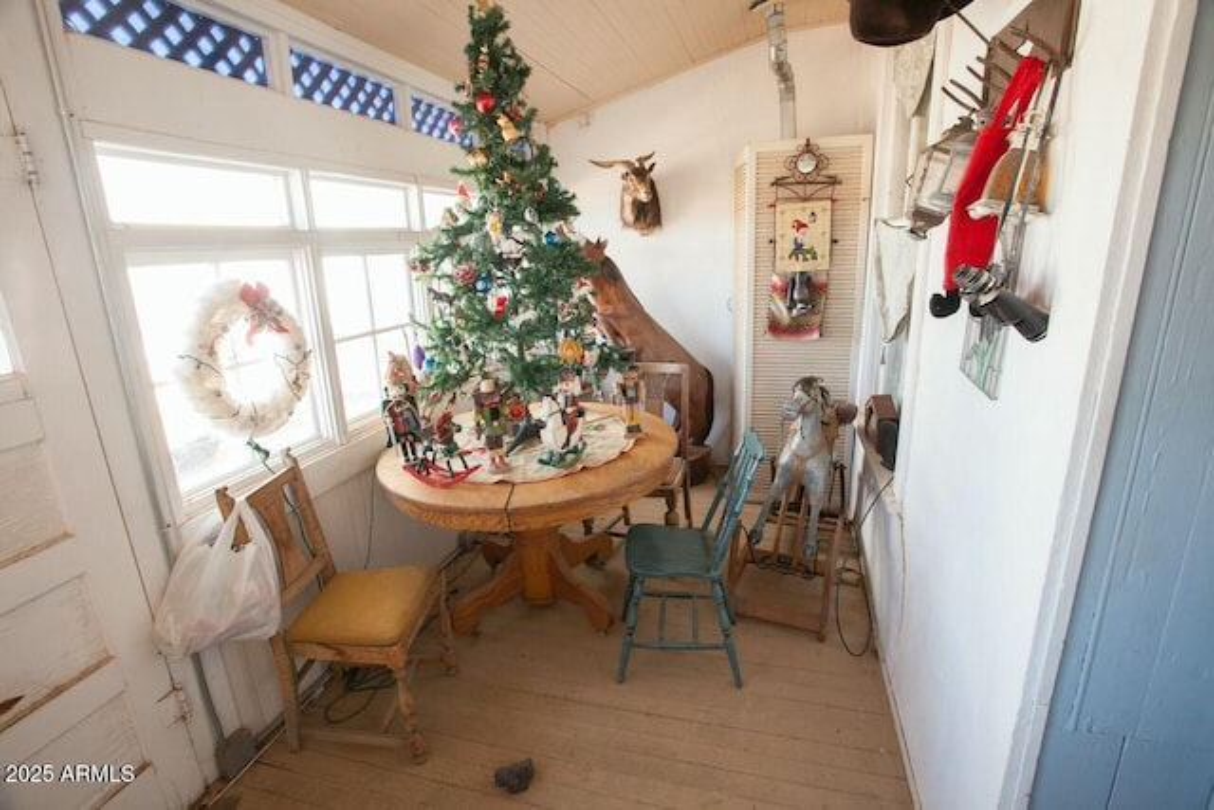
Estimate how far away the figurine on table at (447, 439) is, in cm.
229.7
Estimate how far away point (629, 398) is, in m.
2.594
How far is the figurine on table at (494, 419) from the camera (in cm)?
224.8
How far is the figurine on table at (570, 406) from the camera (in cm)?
262.3
